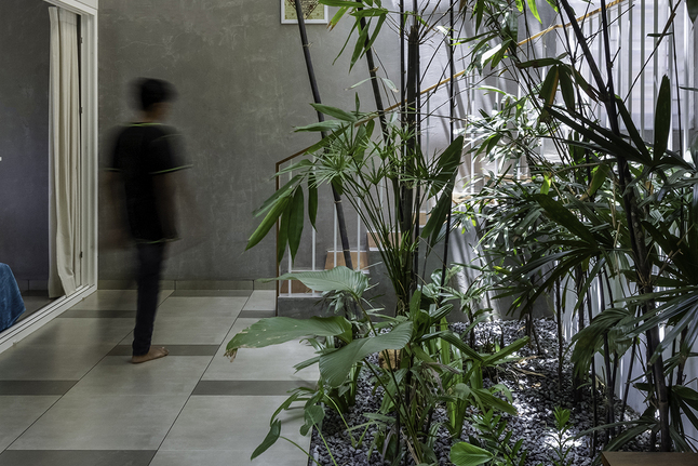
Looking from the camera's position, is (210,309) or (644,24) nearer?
(644,24)

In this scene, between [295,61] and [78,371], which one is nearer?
[78,371]

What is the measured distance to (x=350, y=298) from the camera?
14.0 feet

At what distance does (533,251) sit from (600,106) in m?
1.16

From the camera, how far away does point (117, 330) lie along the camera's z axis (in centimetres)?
544

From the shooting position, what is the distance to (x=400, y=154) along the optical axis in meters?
2.81

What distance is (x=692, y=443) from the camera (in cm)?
278

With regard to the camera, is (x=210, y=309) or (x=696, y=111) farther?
(x=210, y=309)

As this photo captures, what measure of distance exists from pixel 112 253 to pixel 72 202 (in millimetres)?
773

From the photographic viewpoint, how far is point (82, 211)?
6.38 m

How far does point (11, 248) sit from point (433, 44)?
136 inches

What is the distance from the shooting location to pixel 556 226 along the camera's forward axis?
8.71 feet

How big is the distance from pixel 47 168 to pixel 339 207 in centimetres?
318

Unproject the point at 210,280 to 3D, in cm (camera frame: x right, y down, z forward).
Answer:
(-117, 39, 689)

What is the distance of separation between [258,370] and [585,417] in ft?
5.82

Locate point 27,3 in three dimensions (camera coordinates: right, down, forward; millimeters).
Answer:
(-2101, -1503, 5223)

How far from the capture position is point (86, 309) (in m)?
6.08

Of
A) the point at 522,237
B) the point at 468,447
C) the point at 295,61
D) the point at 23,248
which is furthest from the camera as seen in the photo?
the point at 295,61

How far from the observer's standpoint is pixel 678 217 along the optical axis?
1.98 meters

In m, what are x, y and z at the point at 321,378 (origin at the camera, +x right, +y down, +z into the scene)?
(-0.06, 0.34, 1.92)

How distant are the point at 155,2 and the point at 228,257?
2.23 m

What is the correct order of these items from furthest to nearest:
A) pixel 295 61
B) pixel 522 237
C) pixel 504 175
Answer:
1. pixel 295 61
2. pixel 504 175
3. pixel 522 237

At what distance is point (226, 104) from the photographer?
6.74 meters
